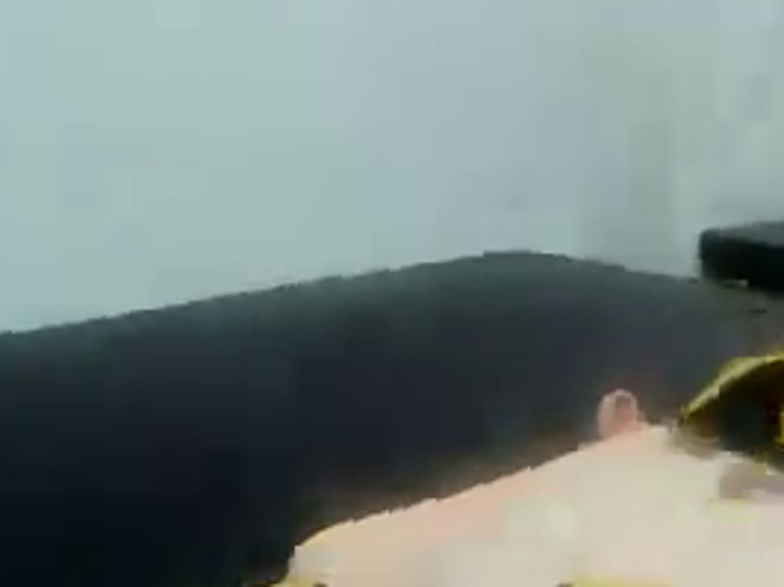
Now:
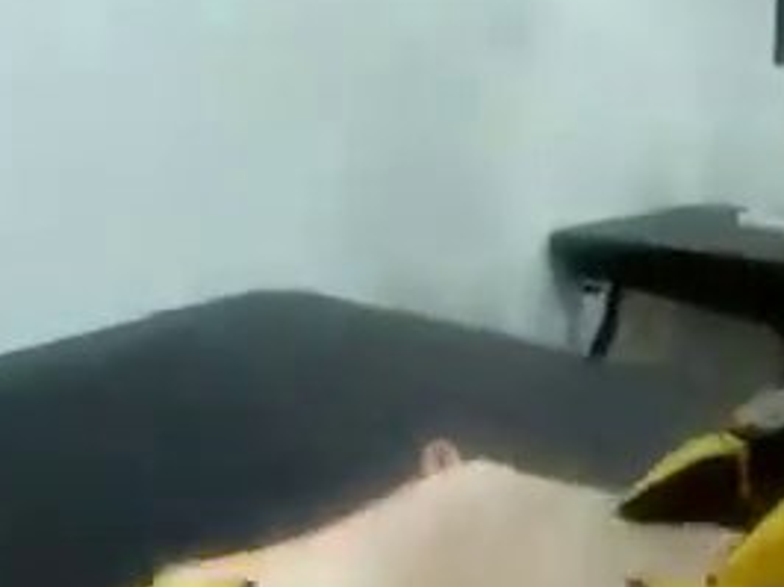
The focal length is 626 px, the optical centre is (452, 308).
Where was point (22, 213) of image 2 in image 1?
[346, 149]
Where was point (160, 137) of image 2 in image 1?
[458, 101]
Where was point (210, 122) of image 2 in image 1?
[494, 95]
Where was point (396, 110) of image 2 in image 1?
[615, 107]
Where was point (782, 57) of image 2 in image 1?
out of view
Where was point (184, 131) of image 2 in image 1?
[475, 99]
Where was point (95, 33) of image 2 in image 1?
out of view
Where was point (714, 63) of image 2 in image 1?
out of view
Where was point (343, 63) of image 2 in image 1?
[584, 60]
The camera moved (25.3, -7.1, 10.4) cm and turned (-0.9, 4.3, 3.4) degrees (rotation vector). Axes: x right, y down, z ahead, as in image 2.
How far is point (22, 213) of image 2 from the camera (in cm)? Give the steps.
Same point in image 1: (346, 149)
Lens distortion: too large to triangulate
Estimated depth ≈ 49.4 cm
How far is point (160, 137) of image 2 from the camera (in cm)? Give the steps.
Same point in image 1: (458, 101)
Lens distortion: too large to triangulate
Estimated depth ≈ 60.3 cm
